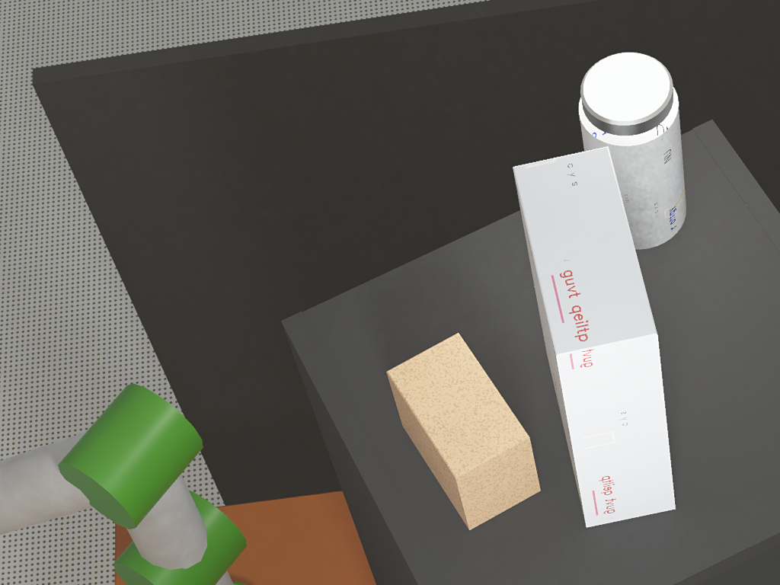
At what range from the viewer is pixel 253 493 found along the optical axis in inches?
115.05

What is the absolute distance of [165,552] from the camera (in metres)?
1.93

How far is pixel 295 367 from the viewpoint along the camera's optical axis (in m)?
2.67

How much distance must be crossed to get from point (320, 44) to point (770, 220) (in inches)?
30.28

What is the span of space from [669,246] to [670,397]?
118mm

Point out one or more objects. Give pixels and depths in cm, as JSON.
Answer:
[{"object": "box", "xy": [598, 335], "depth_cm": 124.3}]

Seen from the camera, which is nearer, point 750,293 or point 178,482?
point 750,293

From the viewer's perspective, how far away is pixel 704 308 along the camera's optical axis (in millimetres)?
1486

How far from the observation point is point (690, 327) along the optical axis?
147.9 centimetres

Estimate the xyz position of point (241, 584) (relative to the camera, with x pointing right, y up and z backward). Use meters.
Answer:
(-0.143, -0.280, -2.161)

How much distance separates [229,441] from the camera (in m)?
2.81

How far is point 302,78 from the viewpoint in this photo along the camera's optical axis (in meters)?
2.23

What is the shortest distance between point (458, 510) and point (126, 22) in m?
2.33

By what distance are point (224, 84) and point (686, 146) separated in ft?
2.53

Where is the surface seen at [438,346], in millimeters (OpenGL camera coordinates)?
(30, -34, -1418)

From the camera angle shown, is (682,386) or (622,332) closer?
(622,332)

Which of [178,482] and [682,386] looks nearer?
[682,386]

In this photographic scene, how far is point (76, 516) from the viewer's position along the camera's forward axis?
3.15 metres
